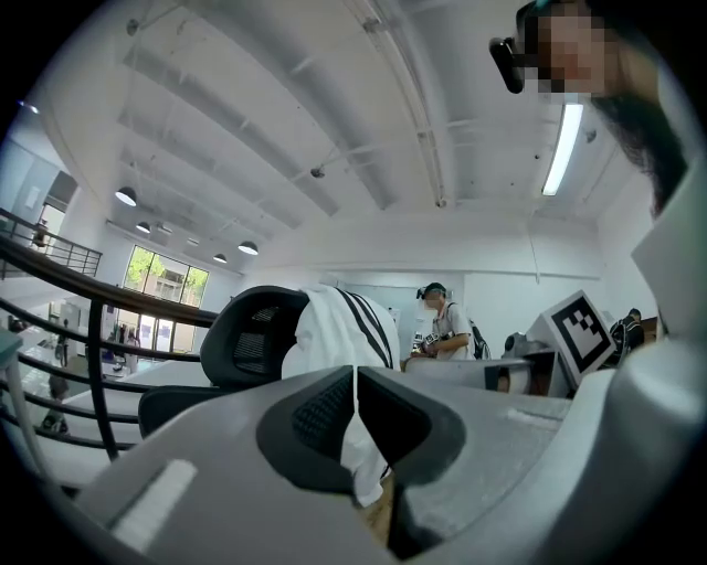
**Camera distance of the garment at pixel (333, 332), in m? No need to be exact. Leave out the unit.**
0.19

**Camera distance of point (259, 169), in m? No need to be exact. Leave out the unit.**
2.71

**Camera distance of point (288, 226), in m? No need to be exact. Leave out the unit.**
4.41

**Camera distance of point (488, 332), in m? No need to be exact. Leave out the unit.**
2.02

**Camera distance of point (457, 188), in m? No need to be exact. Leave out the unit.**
2.35

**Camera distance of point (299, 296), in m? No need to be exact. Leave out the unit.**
0.21

